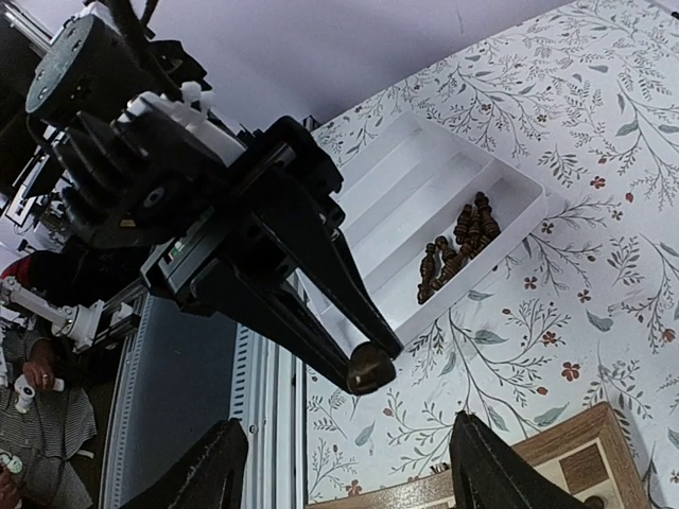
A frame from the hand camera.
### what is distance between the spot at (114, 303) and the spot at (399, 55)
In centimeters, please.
96.9 cm

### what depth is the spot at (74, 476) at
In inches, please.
Roughly 25.1 in.

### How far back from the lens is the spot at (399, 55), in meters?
Close to 0.638 m.

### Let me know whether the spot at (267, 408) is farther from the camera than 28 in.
No

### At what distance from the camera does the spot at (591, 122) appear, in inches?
Its depth is about 13.5 in.

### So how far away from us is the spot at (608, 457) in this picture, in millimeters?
The spot at (608, 457) sits about 178 mm away.

